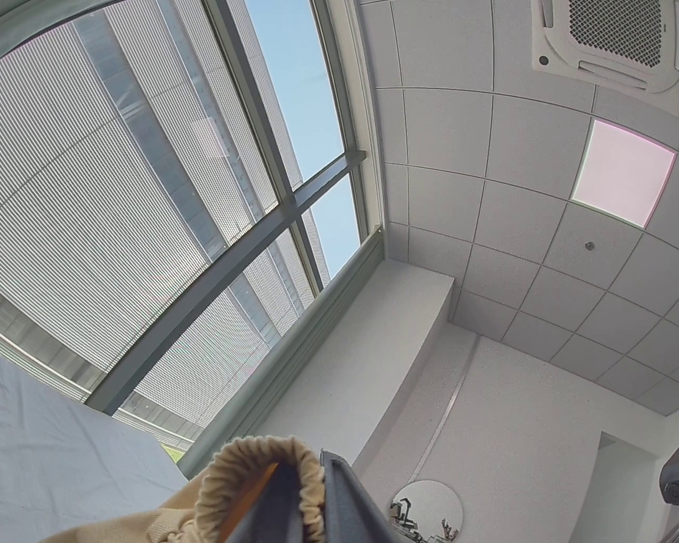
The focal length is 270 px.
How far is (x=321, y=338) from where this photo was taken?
2.337 meters

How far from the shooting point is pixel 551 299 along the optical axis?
82.34 inches

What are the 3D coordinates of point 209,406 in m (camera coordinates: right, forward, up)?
(-0.856, 1.530, -0.880)

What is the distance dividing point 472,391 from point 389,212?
2.032 metres

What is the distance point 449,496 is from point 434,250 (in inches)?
91.09

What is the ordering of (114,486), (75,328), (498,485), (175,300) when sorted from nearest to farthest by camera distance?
(114,486), (75,328), (175,300), (498,485)

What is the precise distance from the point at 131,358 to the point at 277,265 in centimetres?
111.2

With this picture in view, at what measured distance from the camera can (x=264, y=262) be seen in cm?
176.1

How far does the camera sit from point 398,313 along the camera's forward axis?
255.1 cm

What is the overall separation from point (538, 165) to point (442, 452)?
2487 millimetres

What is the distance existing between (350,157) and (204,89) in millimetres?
1395

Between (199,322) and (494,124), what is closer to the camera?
(199,322)

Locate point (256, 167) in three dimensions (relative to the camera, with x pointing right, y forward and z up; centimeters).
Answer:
(-49.4, 160.5, 65.4)

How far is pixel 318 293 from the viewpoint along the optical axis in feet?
7.939

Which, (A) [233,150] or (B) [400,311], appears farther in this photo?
(B) [400,311]

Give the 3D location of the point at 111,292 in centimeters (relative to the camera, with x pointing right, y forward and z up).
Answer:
(-104.0, 100.0, -6.4)

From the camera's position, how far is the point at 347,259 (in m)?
2.786

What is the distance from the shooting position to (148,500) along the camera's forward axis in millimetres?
582

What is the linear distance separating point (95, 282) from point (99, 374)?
0.484m

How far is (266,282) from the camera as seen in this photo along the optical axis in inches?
71.55

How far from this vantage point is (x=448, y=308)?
2.945 m

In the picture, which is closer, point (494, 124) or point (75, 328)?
point (75, 328)

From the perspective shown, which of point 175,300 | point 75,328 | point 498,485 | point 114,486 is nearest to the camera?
point 114,486
